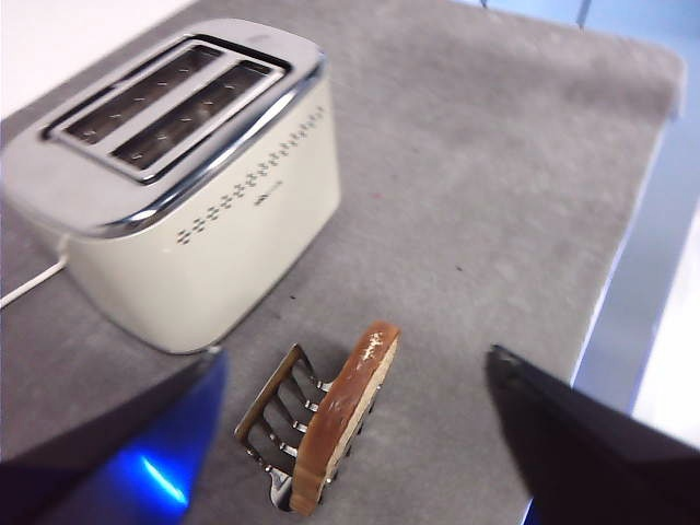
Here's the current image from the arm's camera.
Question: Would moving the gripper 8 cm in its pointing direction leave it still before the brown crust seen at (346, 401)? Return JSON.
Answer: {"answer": true}

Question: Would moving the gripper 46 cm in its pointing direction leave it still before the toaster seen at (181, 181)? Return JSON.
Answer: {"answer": false}

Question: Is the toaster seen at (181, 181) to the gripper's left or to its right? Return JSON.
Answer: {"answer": "left"}

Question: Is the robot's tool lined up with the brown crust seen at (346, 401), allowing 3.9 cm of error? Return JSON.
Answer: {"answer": false}

